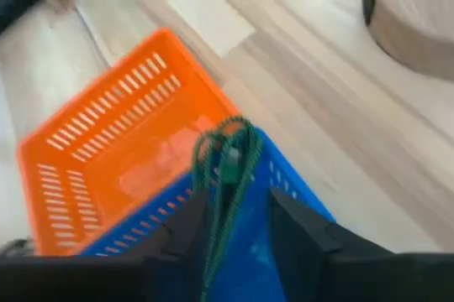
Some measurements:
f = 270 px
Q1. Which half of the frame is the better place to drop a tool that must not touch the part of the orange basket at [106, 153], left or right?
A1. right

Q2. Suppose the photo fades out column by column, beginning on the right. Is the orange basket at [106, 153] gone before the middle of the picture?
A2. no

